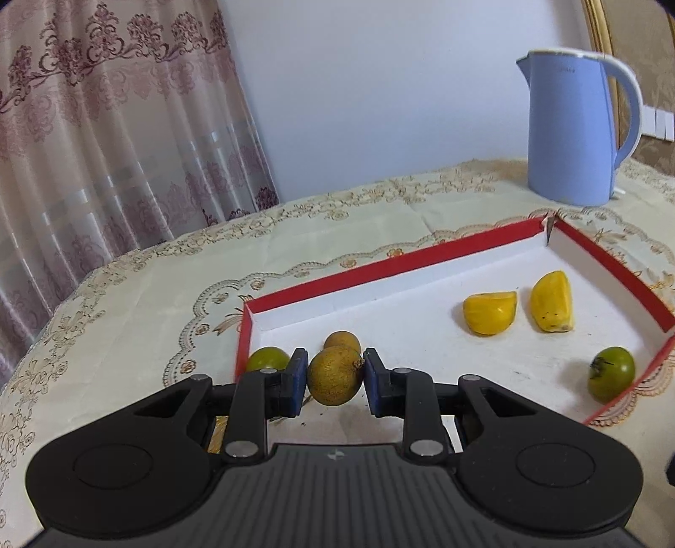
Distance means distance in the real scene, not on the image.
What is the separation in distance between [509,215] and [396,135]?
0.802 meters

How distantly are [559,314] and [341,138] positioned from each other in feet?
3.515

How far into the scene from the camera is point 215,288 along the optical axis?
0.371 meters

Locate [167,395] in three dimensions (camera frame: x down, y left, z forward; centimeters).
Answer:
(3.5, 5.1, 8.2)

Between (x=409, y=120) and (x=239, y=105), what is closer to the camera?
(x=409, y=120)

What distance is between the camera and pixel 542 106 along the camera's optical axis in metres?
0.327

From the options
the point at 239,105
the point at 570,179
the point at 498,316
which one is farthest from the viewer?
the point at 239,105

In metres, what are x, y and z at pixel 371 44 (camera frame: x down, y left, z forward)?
(-0.801, -0.123, 0.854)

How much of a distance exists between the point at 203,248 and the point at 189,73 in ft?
2.716

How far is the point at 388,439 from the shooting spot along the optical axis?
6.71 inches

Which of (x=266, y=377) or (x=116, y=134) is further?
(x=116, y=134)

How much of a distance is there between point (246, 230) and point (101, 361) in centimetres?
30.9

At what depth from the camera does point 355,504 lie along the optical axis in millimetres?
45

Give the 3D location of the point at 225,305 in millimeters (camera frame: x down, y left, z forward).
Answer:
(28, 120, 332)

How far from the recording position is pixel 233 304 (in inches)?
13.08

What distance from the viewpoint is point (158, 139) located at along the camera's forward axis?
2.575ft

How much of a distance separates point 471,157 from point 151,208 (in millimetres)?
1071

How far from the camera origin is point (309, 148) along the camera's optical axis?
1.151m

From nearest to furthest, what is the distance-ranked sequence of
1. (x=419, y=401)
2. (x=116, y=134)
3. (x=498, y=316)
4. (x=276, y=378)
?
(x=419, y=401) < (x=276, y=378) < (x=498, y=316) < (x=116, y=134)

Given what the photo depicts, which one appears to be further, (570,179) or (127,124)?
(127,124)

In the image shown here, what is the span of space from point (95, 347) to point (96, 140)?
2.231 feet

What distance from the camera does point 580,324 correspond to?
0.195 metres

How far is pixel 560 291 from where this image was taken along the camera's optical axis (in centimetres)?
19.5
